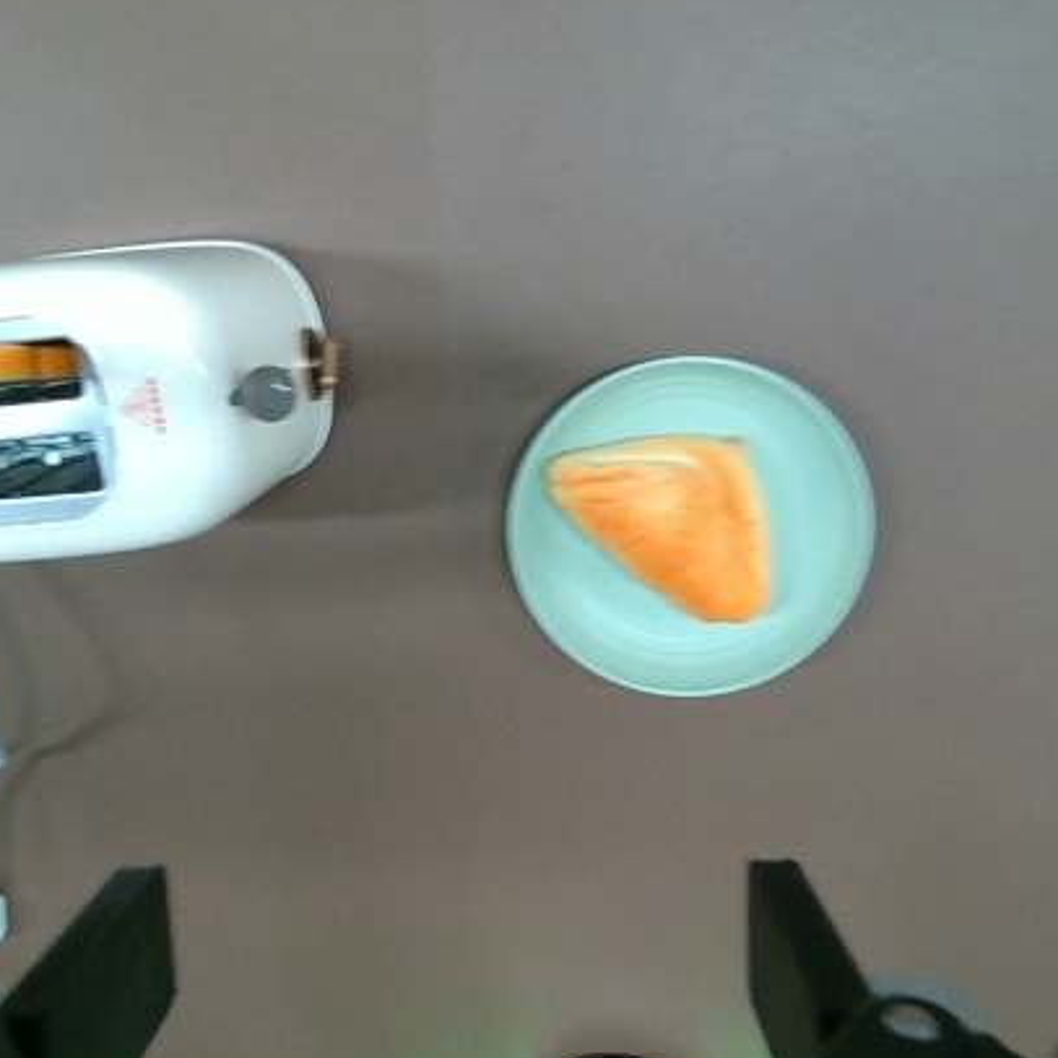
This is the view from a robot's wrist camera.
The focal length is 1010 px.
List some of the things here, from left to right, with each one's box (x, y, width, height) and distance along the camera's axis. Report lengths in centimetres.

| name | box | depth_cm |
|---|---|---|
| light green plate | [507, 356, 369, 341] | 56.3 |
| bread slice | [548, 434, 224, 190] | 53.8 |

